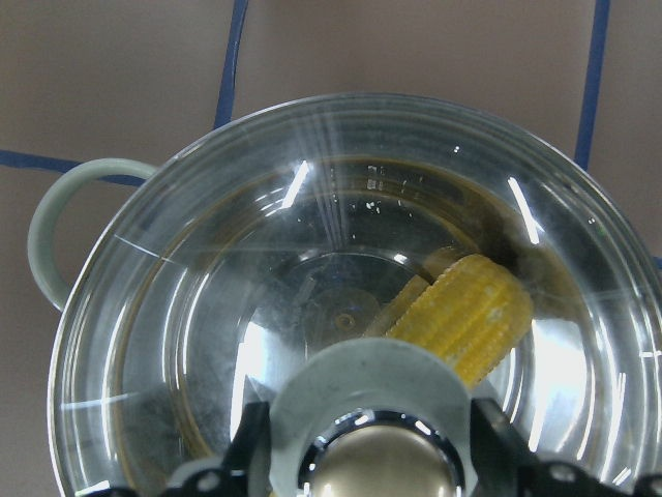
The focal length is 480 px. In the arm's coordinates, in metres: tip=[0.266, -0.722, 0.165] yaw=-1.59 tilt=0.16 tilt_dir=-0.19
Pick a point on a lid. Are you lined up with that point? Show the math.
Lid: pixel (263, 249)
Going straight down, the gripper lands at: (368, 421)
Error right in the image ≈ -0.047 m
Error up in the image ≈ 0.063 m
Image right, in the arm's axes = (cos(yaw), sin(yaw)) = (cos(-1.59), sin(-1.59)) = (-0.019, -1.000)
Image up, in the arm's axes = (-sin(yaw), cos(yaw)) = (1.000, -0.019)
Move = error right × image right + error up × image up = -0.047 × (-0.019, -1.000) + 0.063 × (1.000, -0.019) = (0.064, 0.046) m
Goal = tip + move = (0.266, -0.722) + (0.064, 0.046) = (0.330, -0.676) m
Length of the move = √(0.064² + 0.046²) = 0.079 m
Lined up (within 0.02 m)? 0.079 ≥ 0.02, so no
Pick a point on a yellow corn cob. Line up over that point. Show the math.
Yellow corn cob: pixel (474, 315)
Going straight down, the gripper lands at: (368, 421)
Error right in the image ≈ 0.057 m
Error up in the image ≈ 0.028 m
Image right, in the arm's axes = (cos(yaw), sin(yaw)) = (cos(-1.59), sin(-1.59)) = (-0.019, -1.000)
Image up, in the arm's axes = (-sin(yaw), cos(yaw)) = (1.000, -0.019)
Move = error right × image right + error up × image up = 0.057 × (-0.019, -1.000) + 0.028 × (1.000, -0.019) = (0.027, -0.058) m
Goal = tip + move = (0.266, -0.722) + (0.027, -0.058) = (0.293, -0.780) m
Length of the move = √(0.027² + (-0.058)²) = 0.064 m
Lined up already (within 0.02 m)? 0.064 ≥ 0.02, so no
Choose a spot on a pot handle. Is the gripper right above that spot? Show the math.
Pot handle: pixel (49, 280)
Going straight down, the gripper lands at: (368, 421)
Error right in the image ≈ -0.126 m
Error up in the image ≈ 0.049 m
Image right, in the arm's axes = (cos(yaw), sin(yaw)) = (cos(-1.59), sin(-1.59)) = (-0.019, -1.000)
Image up, in the arm's axes = (-sin(yaw), cos(yaw)) = (1.000, -0.019)
Move = error right × image right + error up × image up = -0.126 × (-0.019, -1.000) + 0.049 × (1.000, -0.019) = (0.051, 0.125) m
Goal = tip + move = (0.266, -0.722) + (0.051, 0.125) = (0.317, -0.597) m
Length of the move = √(0.051² + 0.125²) = 0.135 m
Lined up (within 0.02 m)? 0.135 ≥ 0.02, so no
